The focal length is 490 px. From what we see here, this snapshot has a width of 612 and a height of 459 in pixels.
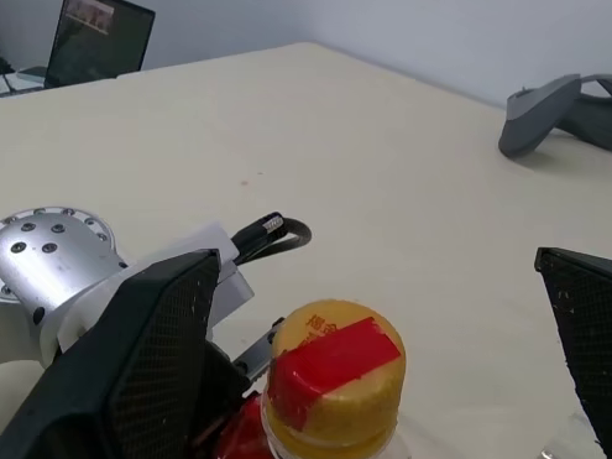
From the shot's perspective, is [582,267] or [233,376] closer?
[582,267]

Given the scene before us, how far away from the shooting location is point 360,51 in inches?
32.53

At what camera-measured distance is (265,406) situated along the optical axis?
9.9 cm

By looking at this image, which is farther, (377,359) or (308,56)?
(308,56)

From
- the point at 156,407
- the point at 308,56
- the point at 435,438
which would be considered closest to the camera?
the point at 156,407

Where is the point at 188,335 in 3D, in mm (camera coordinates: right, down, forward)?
(-20, 18, 85)

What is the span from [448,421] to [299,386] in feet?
0.686

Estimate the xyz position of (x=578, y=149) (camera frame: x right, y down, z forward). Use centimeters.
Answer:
(33.5, -9.9, 57.3)

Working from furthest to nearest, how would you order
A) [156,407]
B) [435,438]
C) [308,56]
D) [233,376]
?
[308,56], [435,438], [233,376], [156,407]

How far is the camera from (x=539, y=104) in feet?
1.543

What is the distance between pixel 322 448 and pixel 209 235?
6.9cm

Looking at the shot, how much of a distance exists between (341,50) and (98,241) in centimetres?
73.8

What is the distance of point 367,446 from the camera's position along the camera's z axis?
9.4 centimetres

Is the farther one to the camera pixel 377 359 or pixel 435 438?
pixel 435 438

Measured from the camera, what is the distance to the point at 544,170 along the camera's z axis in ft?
1.718

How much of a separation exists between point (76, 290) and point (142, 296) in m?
0.129

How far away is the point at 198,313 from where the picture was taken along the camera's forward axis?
9.0 centimetres

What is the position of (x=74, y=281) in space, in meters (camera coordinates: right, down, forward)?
(-0.088, 0.020, 0.188)

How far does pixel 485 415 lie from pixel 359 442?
20.6 centimetres

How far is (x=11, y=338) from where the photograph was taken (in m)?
0.198

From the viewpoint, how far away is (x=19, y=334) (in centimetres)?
19.7

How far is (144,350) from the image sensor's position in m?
0.066
